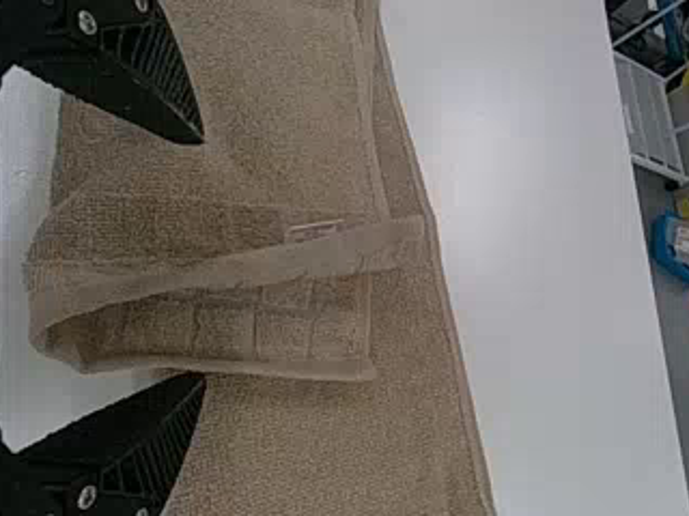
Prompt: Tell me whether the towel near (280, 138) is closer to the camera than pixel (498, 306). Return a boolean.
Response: True

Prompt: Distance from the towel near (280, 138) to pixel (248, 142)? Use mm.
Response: I'd say 19 mm.

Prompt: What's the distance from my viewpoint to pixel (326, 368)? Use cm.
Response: Estimated at 24.0 cm.

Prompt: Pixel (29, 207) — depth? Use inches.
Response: Roughly 8.8 in.

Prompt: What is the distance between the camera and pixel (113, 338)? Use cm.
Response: I'd estimate 21.1 cm.

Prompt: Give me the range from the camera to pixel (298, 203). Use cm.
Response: Its depth is about 25.9 cm.

